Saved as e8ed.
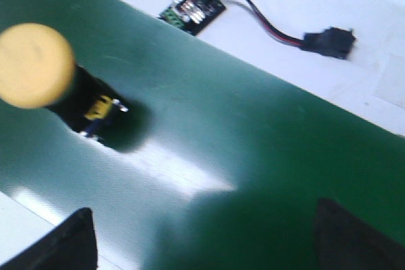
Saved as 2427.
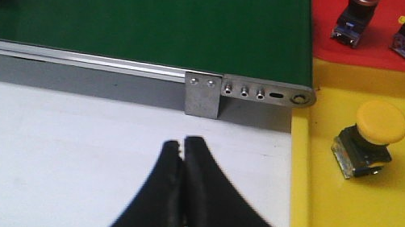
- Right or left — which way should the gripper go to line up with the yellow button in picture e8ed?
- Left
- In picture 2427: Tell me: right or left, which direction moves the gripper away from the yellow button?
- Left
